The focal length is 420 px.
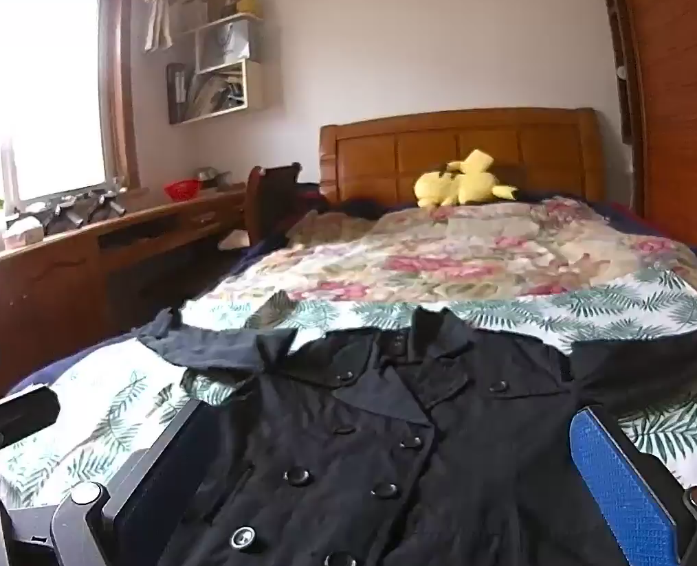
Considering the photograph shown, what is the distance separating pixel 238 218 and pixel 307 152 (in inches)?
21.02

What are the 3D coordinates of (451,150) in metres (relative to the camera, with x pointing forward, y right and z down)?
(1.976, 0.497, -0.659)

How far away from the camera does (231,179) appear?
2472 mm

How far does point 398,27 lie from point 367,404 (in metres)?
2.082

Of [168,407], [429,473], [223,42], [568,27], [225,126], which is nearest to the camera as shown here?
[429,473]

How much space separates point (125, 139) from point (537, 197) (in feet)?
6.679

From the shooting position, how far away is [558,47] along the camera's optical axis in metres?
1.728

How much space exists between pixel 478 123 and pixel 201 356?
176.5cm

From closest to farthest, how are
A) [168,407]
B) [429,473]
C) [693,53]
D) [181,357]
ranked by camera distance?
[429,473] → [168,407] → [181,357] → [693,53]

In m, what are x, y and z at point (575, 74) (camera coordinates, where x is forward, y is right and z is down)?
(1.748, 1.135, -1.081)

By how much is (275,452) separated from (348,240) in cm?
128.9

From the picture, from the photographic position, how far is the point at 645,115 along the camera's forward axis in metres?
1.321

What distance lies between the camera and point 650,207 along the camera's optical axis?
1.400 metres

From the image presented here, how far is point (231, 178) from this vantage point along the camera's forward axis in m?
2.471

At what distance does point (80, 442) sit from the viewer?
1.520ft

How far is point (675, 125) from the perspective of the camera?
1.062m

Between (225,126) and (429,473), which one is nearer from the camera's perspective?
(429,473)

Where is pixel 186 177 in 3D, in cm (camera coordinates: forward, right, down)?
(237.5, -98.7, -62.8)

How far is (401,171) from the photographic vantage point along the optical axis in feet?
6.778

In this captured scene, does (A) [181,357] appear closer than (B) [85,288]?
Yes

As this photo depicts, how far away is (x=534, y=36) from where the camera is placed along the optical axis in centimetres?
175.1

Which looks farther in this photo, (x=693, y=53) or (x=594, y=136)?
(x=594, y=136)

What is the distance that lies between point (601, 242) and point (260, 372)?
3.142 ft
